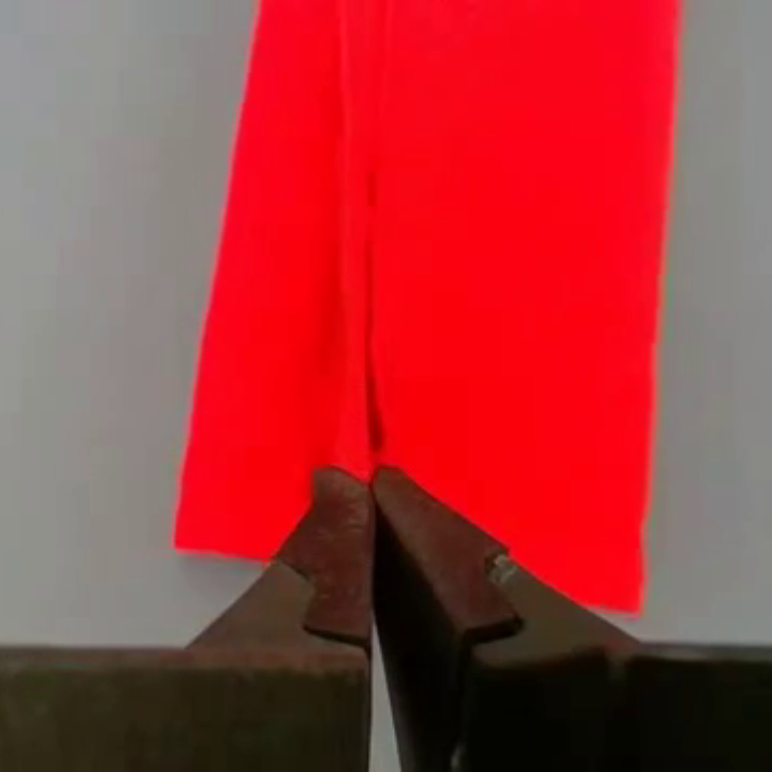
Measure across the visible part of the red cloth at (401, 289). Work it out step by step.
Physical span ~ 12.5 cm
Endpoints: (216, 278), (654, 305)
Apparent span = sqrt((654 - 216)**2 + (305 - 278)**2) = 439 px
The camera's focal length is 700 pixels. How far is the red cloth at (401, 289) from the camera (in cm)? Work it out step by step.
Distance from the camera = focal length * physical span / apparent span = 700 * 12.5 / 439 = 19.9 cm
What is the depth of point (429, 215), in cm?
19.2
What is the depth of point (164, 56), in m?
0.218
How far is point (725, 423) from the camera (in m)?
0.194
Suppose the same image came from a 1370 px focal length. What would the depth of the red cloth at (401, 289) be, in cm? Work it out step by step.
Distance from the camera = focal length * physical span / apparent span = 1370 * 12.5 / 439 = 39.0 cm
